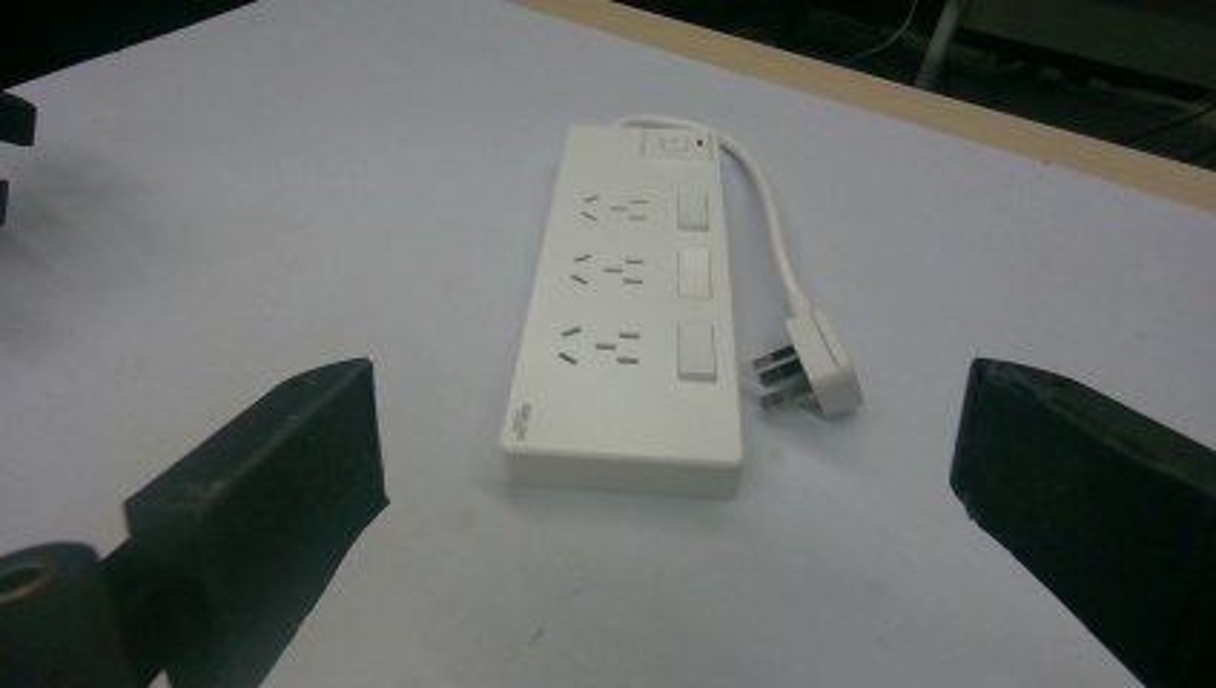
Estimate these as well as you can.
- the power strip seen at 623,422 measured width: 8 centimetres
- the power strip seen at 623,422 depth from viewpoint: 22 centimetres
